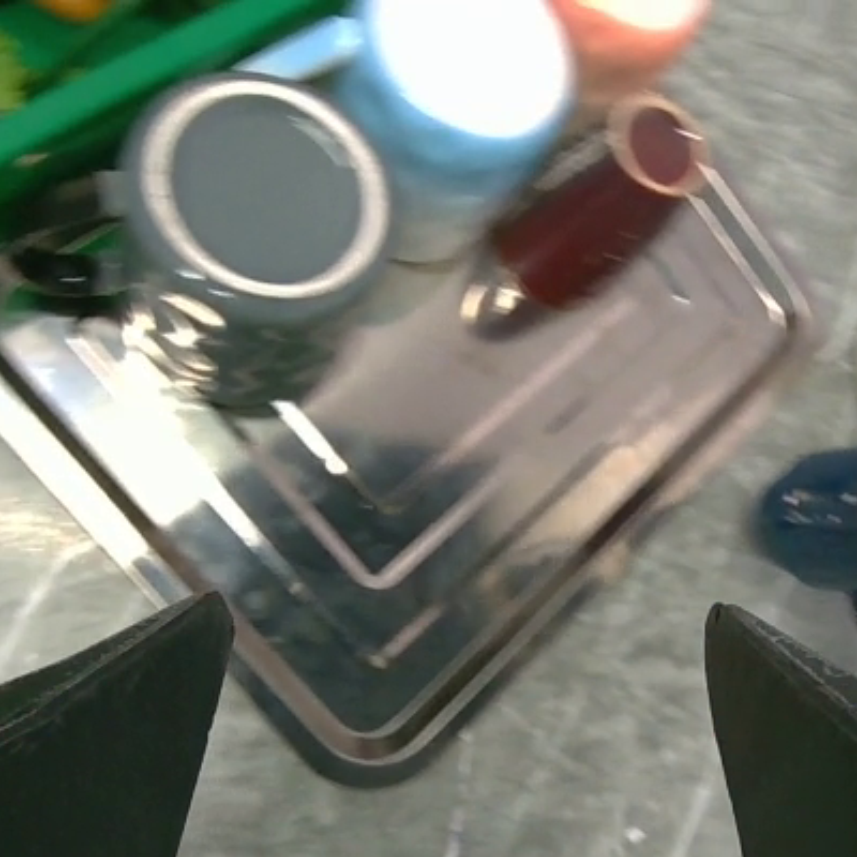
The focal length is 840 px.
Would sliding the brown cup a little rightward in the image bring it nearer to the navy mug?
Yes.
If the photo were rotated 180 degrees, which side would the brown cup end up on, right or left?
Left.
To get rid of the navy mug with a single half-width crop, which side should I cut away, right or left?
Right.
